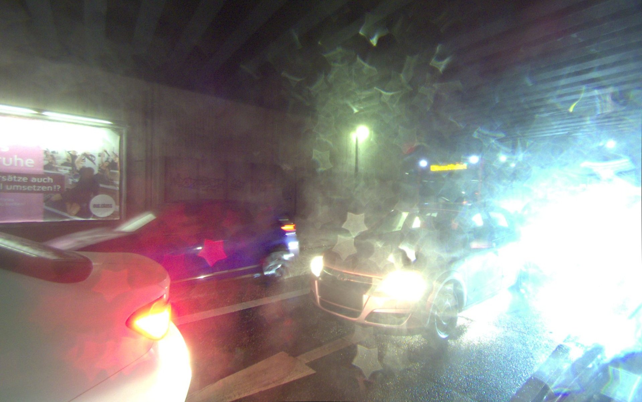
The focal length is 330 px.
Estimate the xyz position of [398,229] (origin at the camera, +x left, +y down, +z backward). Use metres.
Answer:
(-1.35, 0.52, -5.47)

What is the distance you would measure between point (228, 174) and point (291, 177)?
292cm

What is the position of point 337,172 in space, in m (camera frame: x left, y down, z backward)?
(-0.99, -1.15, -15.74)

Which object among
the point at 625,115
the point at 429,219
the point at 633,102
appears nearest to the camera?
the point at 429,219

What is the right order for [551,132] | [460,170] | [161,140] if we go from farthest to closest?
1. [551,132]
2. [460,170]
3. [161,140]

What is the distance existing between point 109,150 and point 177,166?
1972 millimetres

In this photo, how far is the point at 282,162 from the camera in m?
13.6

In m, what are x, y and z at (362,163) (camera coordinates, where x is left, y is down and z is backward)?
(-2.34, -1.67, -16.97)

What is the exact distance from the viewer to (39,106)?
27.7 feet

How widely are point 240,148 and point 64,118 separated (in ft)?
17.2

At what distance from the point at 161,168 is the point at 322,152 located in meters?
7.02

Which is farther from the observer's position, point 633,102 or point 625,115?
point 625,115

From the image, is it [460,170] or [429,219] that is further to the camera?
[460,170]

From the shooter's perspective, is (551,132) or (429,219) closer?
(429,219)

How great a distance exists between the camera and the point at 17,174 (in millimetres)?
8114

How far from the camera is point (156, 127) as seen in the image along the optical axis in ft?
34.1

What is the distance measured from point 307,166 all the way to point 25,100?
366 inches

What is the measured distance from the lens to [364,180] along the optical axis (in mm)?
17083

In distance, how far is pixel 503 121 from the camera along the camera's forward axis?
56.6 feet

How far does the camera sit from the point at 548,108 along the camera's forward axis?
14.1m

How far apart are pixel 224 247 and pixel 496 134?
20.7 meters

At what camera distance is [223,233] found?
5.31m

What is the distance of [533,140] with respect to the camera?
72.4ft
